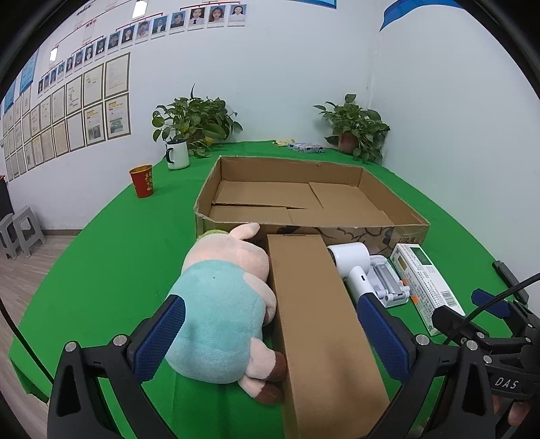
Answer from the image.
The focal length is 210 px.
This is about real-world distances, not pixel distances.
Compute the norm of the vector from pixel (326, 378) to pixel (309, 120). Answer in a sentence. I'd say 1481 millimeters.
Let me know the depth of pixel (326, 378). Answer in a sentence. It's about 136 millimeters away.
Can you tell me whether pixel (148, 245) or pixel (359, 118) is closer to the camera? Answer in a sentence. I'd say pixel (148, 245).
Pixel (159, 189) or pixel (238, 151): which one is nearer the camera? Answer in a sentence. I'd say pixel (159, 189).
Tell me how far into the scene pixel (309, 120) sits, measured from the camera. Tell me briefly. Roughly 1277 millimeters from the viewpoint.
